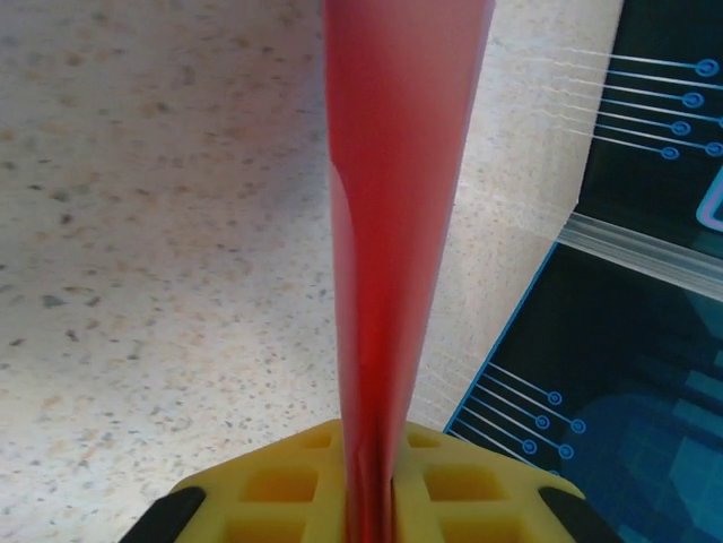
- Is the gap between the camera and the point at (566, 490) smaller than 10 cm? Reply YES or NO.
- YES
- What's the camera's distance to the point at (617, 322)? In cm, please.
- 62.5 cm
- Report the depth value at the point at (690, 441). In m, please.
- 0.531 m
